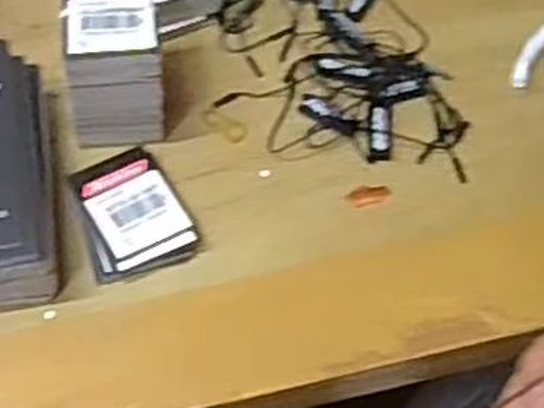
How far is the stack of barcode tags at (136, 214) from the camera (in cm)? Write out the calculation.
Edges: (119, 153), (153, 270)
True size ≈ 5.1 cm
Apparent size = sqrt((153 - 119)^2 + (270 - 153)^2) = 122 px
Focal length ≈ 860 px
Depth = focal length * true size / apparent size = 860 * 5.1 / 122 = 36.0 cm
